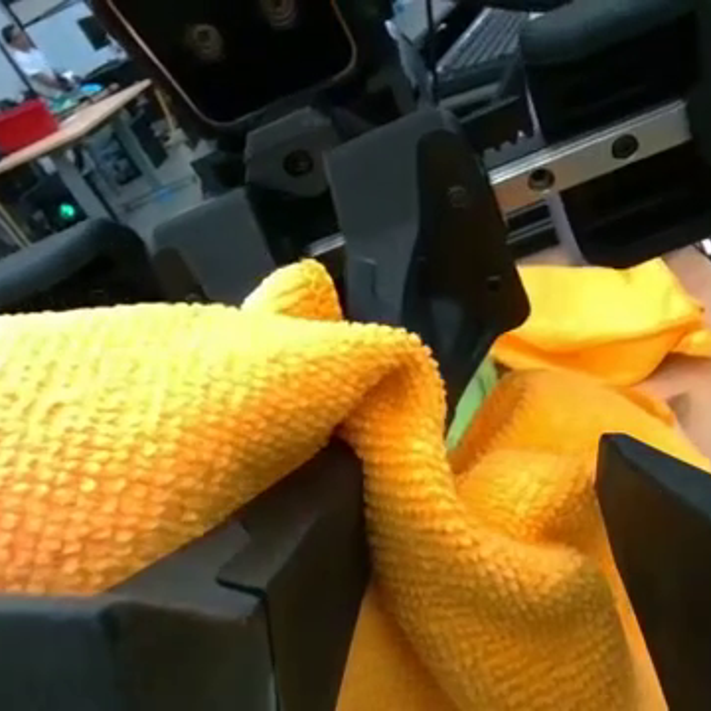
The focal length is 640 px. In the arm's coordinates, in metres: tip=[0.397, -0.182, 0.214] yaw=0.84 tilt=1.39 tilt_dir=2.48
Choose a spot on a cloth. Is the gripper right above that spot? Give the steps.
Cloth: pixel (32, 445)
Where the gripper would land: (489, 473)
Offset right in the image ≈ -0.036 m
Offset up in the image ≈ -0.033 m (as if seen from straight overhead; perspective puts the point's pixel above the landing spot)
Image right, in the arm's axes = (cos(yaw), sin(yaw)) = (cos(0.84), sin(0.84)) = (0.667, 0.745)
Image up, in the arm's axes = (-sin(yaw), cos(yaw)) = (-0.745, 0.667)
Move = offset right · image right + offset up · image up = -0.036 · (0.667, 0.745) + (-0.033) · (-0.745, 0.667) = (0.001, -0.049) m
Target = tip + move = (0.397, -0.182) + (0.001, -0.049) = (0.398, -0.231) m
Length of the move = √(0.001² + (-0.049)²) = 0.049 m
Lined up (within 0.02 m)? 0.049 ≥ 0.02, so no
